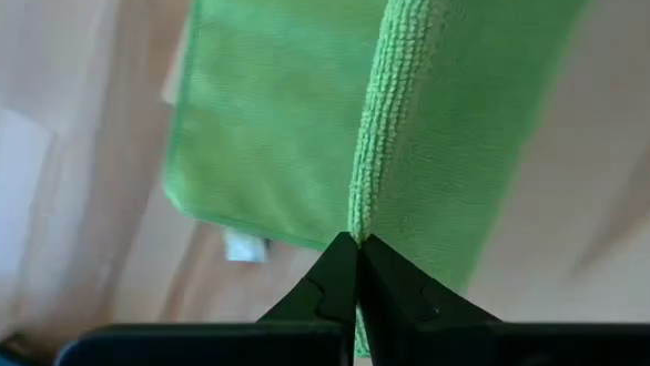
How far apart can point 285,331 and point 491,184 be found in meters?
0.167

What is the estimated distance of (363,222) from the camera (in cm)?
10.3

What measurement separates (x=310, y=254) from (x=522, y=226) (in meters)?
0.113

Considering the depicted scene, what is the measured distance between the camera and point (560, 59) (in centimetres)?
16.0

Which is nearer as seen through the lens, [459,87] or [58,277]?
[459,87]

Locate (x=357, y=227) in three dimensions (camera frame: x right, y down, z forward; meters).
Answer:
(0.009, 0.013, 0.103)

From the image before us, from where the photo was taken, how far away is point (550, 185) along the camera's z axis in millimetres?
174

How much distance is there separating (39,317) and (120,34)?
20.2 cm

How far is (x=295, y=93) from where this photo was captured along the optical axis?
182mm

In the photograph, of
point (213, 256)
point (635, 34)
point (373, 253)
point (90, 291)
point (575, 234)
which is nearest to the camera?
point (373, 253)

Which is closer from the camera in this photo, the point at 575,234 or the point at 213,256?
the point at 575,234

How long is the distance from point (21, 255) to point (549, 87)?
324mm

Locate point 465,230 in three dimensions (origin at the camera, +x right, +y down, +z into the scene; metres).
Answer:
(0.072, 0.024, 0.183)

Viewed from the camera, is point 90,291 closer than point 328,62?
No

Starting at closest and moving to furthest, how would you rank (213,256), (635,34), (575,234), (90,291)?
1. (635,34)
2. (575,234)
3. (213,256)
4. (90,291)

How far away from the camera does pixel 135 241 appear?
0.219 metres

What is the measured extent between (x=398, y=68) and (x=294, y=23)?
96 mm

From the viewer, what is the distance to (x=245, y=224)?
0.205 meters

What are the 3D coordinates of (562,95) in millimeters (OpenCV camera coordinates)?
(110, -40, 163)

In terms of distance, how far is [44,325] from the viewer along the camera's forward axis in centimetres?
24.7

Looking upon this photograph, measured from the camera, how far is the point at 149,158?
0.668 feet

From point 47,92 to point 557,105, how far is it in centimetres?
26.8

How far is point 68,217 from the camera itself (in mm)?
222
